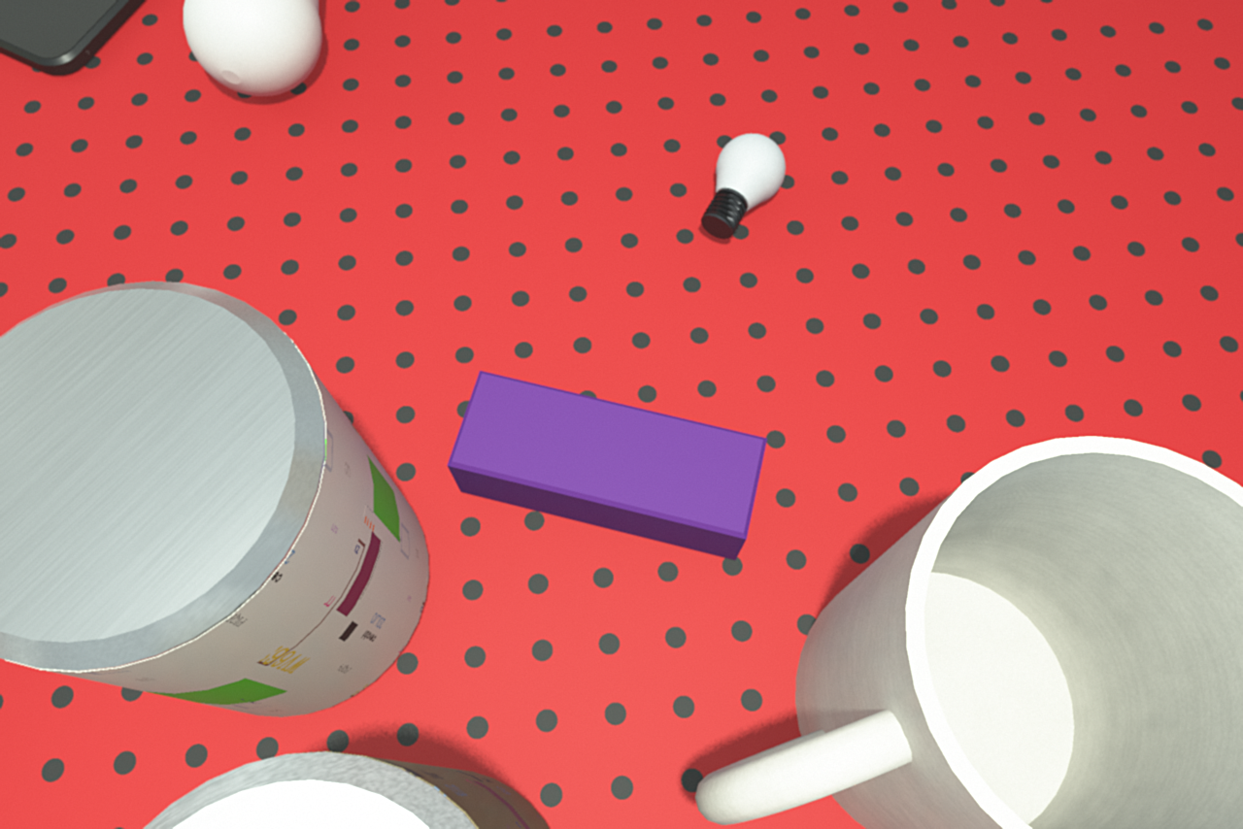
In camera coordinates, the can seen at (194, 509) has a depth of 15.8 centimetres.
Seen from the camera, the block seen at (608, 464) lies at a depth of 25.0 centimetres.
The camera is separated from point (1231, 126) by 32.8 centimetres.
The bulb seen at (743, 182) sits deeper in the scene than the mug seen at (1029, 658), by 4.2 centimetres.
